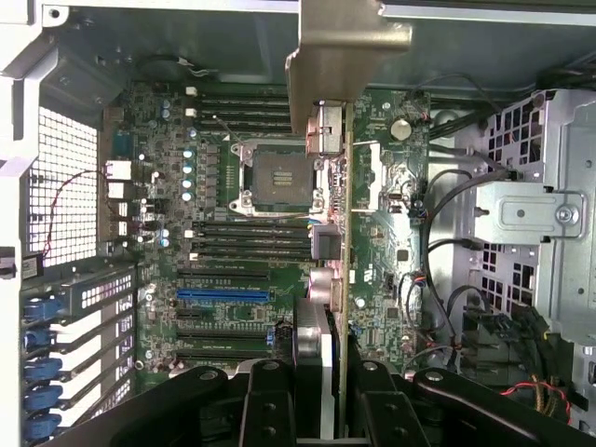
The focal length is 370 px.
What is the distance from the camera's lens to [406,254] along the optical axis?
14.12 inches

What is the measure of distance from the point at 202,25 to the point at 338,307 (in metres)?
0.203

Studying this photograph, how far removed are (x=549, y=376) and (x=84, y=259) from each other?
0.388 metres

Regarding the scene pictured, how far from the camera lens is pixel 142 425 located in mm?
80

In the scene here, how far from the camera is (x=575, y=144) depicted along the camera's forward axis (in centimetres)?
28.2

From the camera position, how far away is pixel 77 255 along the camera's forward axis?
29.5 cm

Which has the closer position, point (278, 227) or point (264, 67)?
point (264, 67)

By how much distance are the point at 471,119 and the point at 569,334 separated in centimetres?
21.2

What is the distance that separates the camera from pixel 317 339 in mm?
118

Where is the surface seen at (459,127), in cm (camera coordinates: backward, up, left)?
(-36.5, 10.1, -16.3)

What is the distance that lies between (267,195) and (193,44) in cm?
14.4

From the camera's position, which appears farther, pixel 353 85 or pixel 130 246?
pixel 130 246

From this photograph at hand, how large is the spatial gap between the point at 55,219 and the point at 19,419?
129mm

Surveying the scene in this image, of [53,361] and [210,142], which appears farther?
[210,142]

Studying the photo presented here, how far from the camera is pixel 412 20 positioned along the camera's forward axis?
0.216 m

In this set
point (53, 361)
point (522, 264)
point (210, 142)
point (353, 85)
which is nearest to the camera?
point (353, 85)

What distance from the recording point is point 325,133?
11.9 centimetres

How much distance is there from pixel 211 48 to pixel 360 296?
0.838 ft

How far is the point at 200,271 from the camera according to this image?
360mm

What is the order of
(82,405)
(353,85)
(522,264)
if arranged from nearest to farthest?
(353,85) → (82,405) → (522,264)

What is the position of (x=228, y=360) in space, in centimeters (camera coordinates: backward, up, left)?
(-36.1, -13.1, 6.8)

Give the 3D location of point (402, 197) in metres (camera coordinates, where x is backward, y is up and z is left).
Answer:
(-0.356, 0.029, -0.102)

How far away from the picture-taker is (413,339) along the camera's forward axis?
0.365 metres
